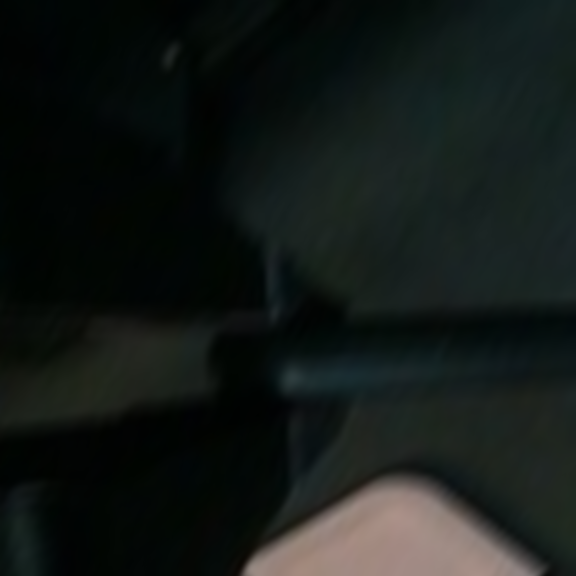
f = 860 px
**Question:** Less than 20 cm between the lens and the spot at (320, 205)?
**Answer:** No

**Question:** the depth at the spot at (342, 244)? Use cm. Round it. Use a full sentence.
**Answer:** From where the picture was taken, the spot at (342, 244) is about 37 cm away.

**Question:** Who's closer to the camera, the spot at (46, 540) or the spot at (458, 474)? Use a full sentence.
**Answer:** Of the spot at (46, 540) and the spot at (458, 474), nearest the camera position is the spot at (46, 540).

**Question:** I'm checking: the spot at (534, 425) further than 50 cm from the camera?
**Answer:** No

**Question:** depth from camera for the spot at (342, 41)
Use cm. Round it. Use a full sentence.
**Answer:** The camera is separated from the spot at (342, 41) by 37 cm.

